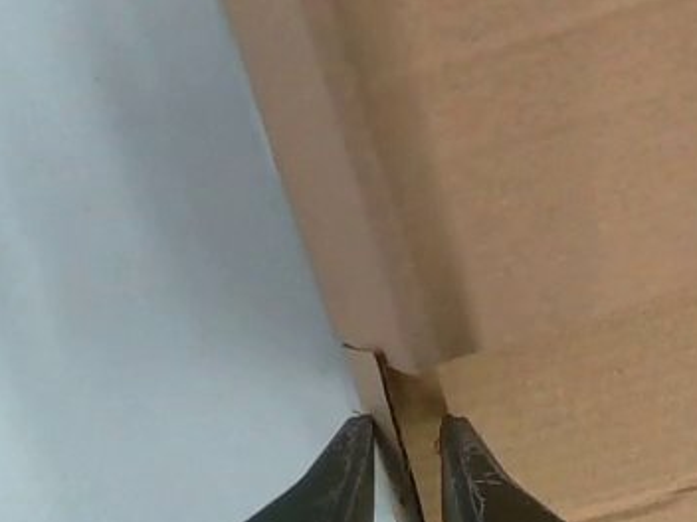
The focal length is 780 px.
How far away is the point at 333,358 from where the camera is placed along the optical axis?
162mm

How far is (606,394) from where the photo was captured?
0.148 metres

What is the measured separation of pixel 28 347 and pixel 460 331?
0.099 m

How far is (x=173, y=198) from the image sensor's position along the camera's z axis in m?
0.165

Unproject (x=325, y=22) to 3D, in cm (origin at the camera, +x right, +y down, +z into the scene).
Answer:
(-0.3, -3.7, 12.6)

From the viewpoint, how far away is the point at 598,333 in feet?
0.486

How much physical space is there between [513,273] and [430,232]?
16 mm

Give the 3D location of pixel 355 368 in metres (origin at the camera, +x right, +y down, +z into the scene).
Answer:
(0.002, 0.022, 0.155)

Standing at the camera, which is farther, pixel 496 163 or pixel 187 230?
pixel 187 230

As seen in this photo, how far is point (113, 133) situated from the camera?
0.543 feet

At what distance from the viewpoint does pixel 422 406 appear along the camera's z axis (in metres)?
0.153

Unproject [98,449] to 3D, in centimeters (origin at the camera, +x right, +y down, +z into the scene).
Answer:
(-5.5, 4.2, 17.3)

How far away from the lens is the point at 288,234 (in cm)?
16.1

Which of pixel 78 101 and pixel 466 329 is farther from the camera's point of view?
pixel 78 101

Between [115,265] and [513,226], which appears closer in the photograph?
[513,226]

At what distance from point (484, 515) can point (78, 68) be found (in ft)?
0.405

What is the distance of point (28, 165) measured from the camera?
0.169 metres

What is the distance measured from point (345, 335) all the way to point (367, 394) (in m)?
0.013

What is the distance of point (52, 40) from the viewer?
16.6 cm

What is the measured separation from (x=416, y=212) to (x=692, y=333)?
0.061 m
